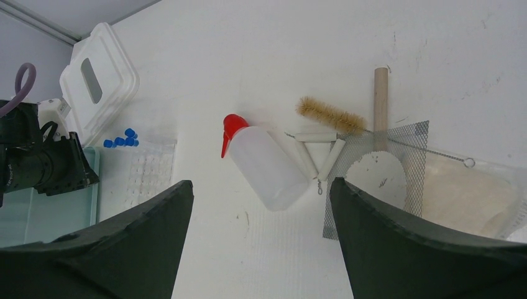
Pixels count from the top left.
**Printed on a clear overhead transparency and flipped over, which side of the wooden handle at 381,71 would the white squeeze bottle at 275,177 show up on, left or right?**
right

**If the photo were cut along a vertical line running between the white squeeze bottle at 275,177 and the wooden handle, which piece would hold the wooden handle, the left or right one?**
right

